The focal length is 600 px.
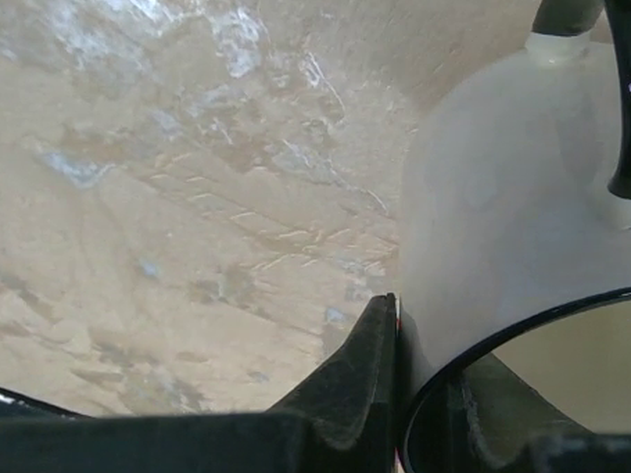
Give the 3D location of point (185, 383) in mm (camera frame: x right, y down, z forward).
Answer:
(-58, 68, 292)

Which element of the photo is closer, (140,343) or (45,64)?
(45,64)

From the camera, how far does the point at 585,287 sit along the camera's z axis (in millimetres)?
83

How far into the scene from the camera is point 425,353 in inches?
4.00

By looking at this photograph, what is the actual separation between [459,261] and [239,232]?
0.465ft

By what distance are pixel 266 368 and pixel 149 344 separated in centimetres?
5.2

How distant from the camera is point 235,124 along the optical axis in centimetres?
21.0

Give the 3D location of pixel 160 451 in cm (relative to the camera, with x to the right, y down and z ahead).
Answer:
(-0.9, 1.3, 3.8)

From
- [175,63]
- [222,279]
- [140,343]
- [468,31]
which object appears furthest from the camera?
[140,343]

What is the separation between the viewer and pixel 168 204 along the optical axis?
23.5cm

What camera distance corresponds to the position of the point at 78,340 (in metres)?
0.287

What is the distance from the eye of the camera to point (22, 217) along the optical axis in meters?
0.251

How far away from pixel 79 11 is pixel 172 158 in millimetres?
53

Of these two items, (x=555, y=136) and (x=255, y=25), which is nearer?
(x=555, y=136)

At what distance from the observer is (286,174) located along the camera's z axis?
0.217 meters

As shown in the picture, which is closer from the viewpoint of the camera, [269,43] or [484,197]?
[484,197]

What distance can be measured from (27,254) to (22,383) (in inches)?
3.24

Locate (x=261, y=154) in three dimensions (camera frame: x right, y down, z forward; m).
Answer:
(-0.018, -0.028, 0.215)

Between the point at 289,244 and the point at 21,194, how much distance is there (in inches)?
3.94

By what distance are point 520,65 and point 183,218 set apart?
0.146 metres

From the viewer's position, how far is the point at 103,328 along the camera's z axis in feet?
0.917

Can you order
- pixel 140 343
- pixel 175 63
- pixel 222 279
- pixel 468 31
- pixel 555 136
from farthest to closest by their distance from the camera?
1. pixel 140 343
2. pixel 222 279
3. pixel 175 63
4. pixel 468 31
5. pixel 555 136

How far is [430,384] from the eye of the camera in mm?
97
